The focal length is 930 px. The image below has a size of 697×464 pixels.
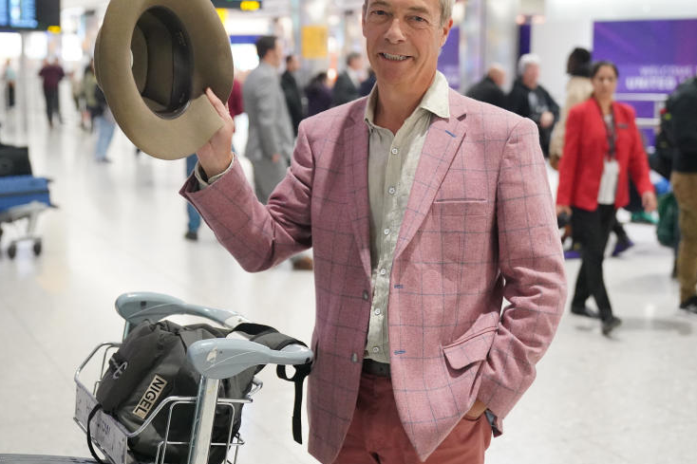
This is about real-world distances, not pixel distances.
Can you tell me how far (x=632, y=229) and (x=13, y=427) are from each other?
7.38 meters

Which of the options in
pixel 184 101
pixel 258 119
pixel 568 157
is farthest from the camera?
pixel 258 119

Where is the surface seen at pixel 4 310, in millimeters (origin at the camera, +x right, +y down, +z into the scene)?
(-2178, 497, 6020)

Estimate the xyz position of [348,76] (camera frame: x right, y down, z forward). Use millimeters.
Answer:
(-7, -2284, 13645)

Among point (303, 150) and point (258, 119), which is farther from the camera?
point (258, 119)

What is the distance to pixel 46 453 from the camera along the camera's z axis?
12.3 ft

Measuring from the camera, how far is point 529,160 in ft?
5.90

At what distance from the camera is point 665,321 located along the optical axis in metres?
6.08

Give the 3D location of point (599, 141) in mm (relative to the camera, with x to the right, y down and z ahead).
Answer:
(1523, -546, 5596)

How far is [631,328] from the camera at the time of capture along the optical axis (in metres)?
5.91

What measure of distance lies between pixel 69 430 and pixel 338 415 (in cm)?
250

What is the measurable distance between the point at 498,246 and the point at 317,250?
1.21ft

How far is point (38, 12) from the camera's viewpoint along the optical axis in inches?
567

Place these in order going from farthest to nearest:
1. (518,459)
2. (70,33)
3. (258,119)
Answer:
(70,33), (258,119), (518,459)

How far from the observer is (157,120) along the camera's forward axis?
1649 millimetres

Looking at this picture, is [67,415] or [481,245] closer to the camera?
[481,245]

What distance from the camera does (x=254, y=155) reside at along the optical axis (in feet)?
25.0

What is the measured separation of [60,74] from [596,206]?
72.2 ft

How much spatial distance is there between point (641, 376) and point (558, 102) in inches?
541

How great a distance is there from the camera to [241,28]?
154 feet

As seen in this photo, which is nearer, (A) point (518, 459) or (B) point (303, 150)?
(B) point (303, 150)

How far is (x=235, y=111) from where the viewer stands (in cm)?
1220

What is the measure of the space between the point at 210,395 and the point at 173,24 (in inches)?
28.1
